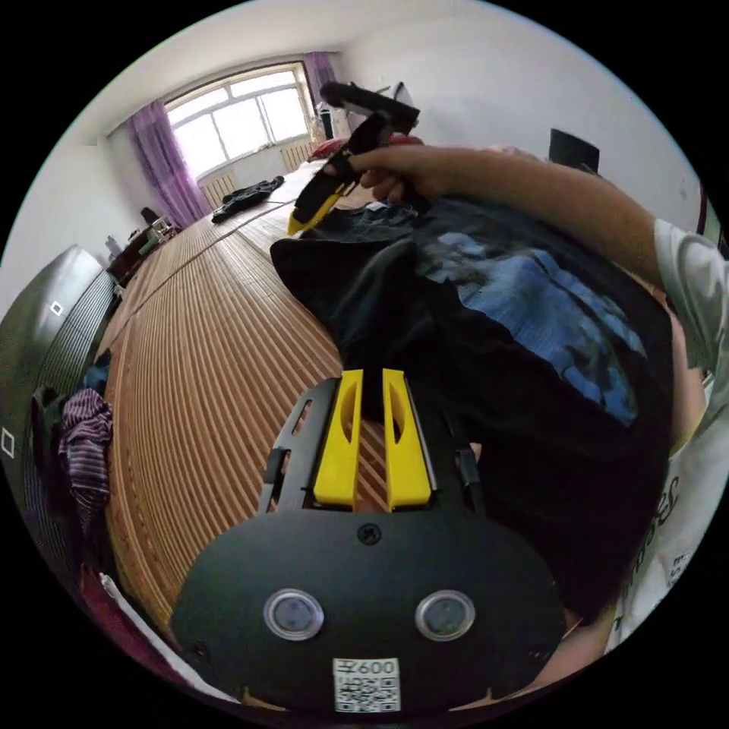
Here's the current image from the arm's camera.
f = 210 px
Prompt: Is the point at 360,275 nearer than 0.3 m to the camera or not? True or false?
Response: false

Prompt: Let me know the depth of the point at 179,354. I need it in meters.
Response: approximately 0.655 m

